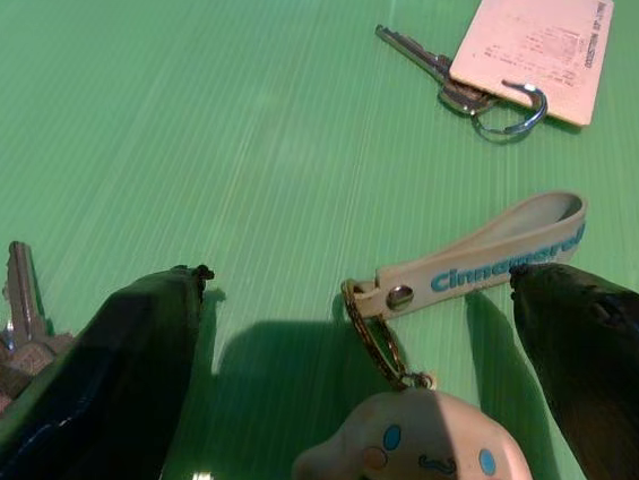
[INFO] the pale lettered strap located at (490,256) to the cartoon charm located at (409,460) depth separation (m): 0.03
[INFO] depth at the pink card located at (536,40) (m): 0.16
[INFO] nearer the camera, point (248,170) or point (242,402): point (242,402)
